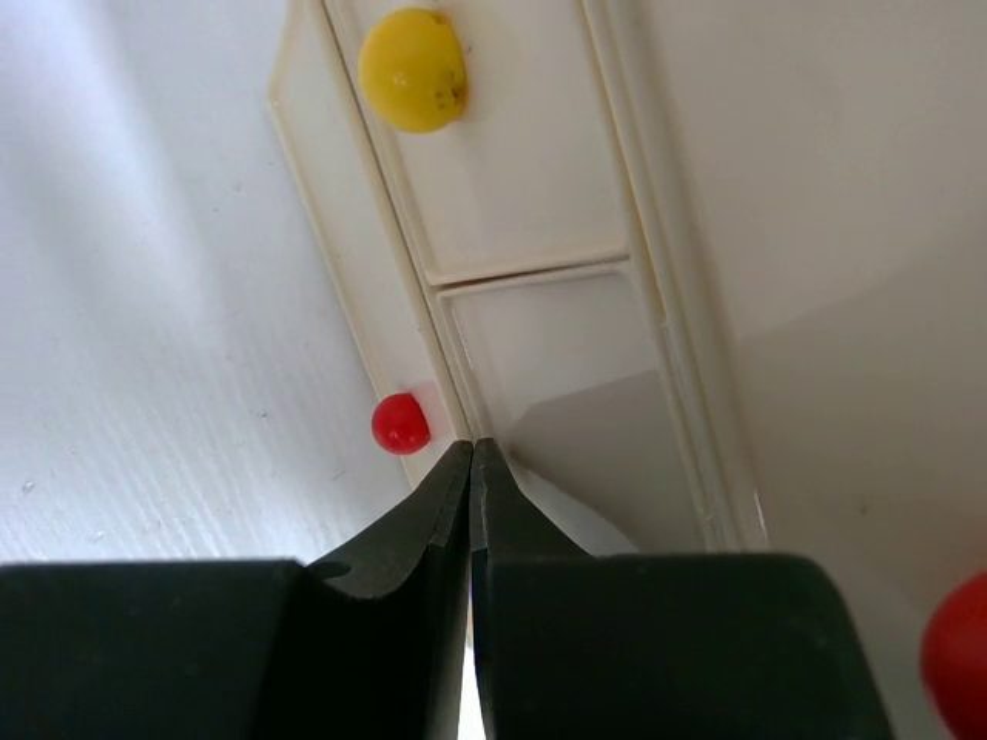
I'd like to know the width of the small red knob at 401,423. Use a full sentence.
The small red knob at 401,423 measures 17mm across.

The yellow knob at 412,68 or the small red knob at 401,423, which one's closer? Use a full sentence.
Comparing how far the small red knob at 401,423 and the yellow knob at 412,68 are from the camera, the nearer is the yellow knob.

